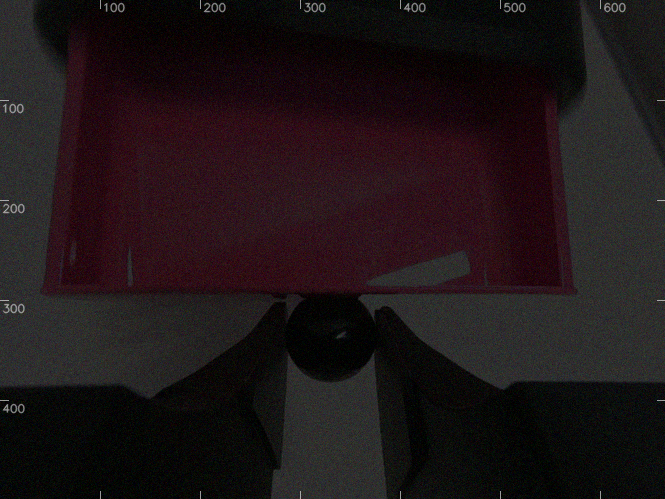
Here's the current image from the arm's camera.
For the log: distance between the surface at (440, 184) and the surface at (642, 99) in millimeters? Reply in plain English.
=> About 336 mm, straight-line.
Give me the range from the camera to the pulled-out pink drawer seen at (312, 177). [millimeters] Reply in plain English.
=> Looks like 163 mm.
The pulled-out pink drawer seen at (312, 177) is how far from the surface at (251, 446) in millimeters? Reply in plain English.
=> 115 mm or so.
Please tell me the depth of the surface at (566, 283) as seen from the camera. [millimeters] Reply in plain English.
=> Roughly 148 mm from the viewpoint.
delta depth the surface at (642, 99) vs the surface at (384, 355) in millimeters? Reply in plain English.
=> Around 280 mm deeper.
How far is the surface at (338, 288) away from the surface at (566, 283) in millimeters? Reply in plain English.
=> I get 85 mm.
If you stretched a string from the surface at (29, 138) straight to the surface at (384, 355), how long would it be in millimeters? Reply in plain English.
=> I get 304 mm.
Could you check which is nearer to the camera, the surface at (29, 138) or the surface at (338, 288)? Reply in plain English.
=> It's the surface at (338, 288).
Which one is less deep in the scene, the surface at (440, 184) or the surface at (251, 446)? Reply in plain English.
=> It looks like the surface at (251, 446) is nearer.
